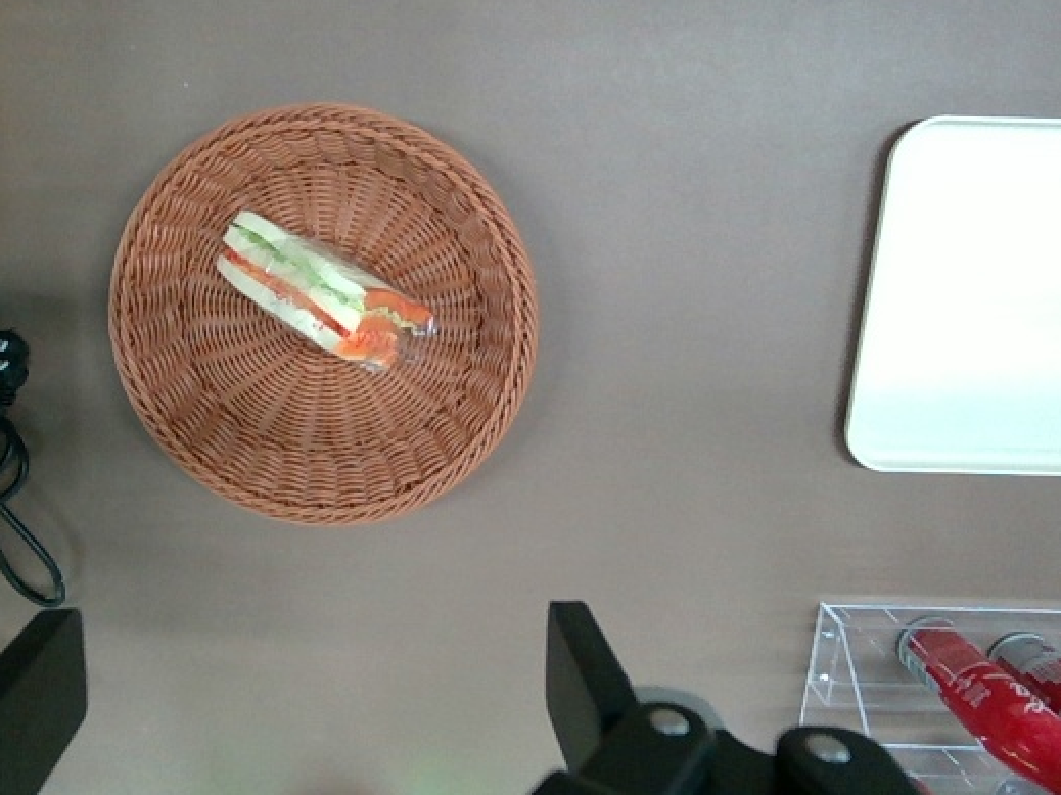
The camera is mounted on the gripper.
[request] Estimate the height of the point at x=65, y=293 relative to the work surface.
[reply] 0.0 centimeters
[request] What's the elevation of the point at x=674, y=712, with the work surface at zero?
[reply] 49.2 centimeters
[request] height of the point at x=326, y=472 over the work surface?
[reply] 2.6 centimeters
